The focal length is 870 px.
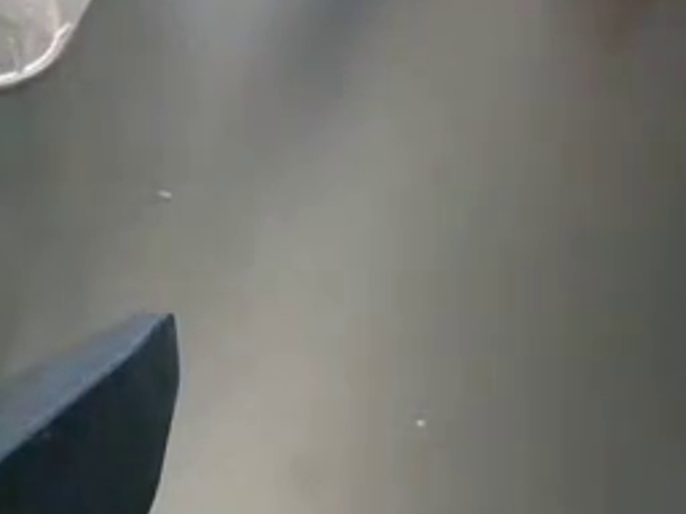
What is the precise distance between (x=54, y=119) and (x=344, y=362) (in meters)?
0.140

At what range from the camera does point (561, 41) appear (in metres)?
0.352

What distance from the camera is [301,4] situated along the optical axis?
355mm

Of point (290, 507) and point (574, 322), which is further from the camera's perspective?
point (574, 322)

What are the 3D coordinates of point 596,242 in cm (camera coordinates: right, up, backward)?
(8.9, 0.5, -29.9)

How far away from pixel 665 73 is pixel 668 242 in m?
0.085

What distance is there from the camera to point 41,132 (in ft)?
1.023

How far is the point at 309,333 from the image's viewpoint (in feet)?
0.899

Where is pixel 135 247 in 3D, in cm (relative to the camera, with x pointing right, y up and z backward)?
(-6.7, 0.3, -28.8)

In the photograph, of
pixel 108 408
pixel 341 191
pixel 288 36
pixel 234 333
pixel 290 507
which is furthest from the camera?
pixel 288 36

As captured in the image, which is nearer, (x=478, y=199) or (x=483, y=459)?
(x=483, y=459)

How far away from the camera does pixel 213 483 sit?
0.248 m

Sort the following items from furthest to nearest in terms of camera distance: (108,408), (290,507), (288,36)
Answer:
(288,36) → (290,507) → (108,408)

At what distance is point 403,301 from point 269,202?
0.059m

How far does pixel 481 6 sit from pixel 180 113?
0.445 ft

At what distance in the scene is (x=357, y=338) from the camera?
0.899ft

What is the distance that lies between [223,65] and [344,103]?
0.049m

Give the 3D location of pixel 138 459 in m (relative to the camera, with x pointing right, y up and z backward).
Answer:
(-0.022, -0.022, -0.097)

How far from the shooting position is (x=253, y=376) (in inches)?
10.46

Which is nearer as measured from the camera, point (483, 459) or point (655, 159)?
point (483, 459)

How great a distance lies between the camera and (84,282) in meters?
0.280

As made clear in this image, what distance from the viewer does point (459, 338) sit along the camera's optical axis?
10.86 inches
